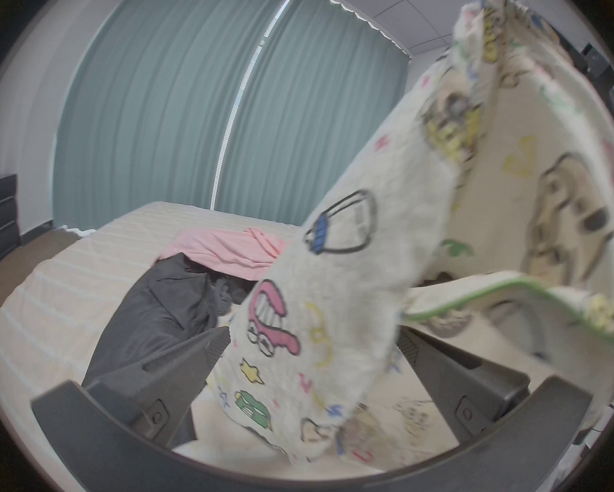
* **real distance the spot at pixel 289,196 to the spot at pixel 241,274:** 1252 millimeters
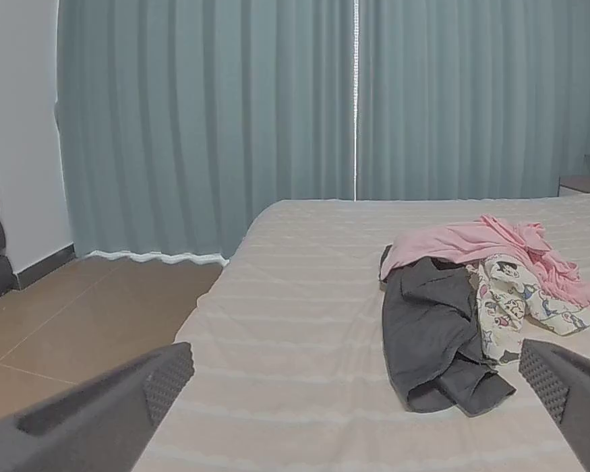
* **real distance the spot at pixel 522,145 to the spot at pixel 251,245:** 1546 millimeters
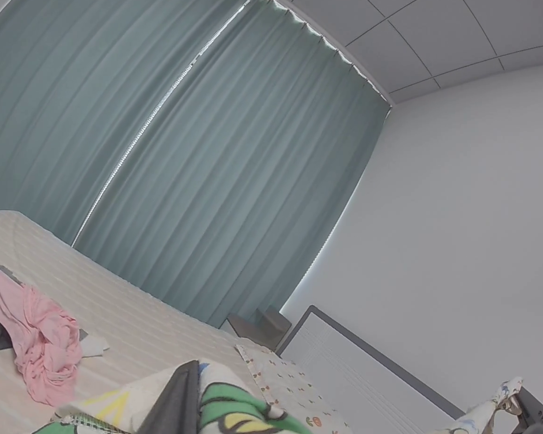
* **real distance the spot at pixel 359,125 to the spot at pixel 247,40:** 1188 millimeters
